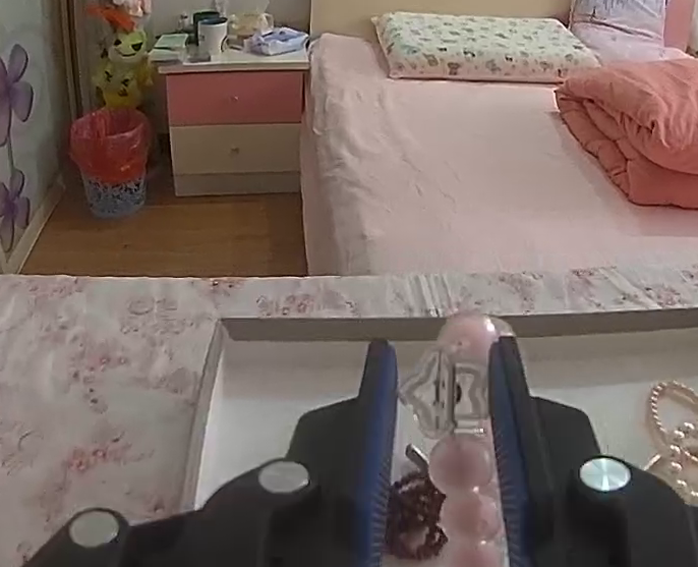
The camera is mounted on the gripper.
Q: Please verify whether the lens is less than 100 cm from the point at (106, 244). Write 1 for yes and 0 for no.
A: 0
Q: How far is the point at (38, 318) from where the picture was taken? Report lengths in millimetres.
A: That's 371 mm.
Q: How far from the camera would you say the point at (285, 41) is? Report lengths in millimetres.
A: Its depth is about 1893 mm.
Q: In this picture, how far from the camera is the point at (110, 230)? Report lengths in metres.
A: About 1.847 m.
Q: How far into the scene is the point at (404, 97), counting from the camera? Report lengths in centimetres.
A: The camera is 156.8 cm from the point at (404, 97).
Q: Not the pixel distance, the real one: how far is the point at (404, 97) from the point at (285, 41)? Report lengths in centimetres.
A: Just about 56.0 cm.
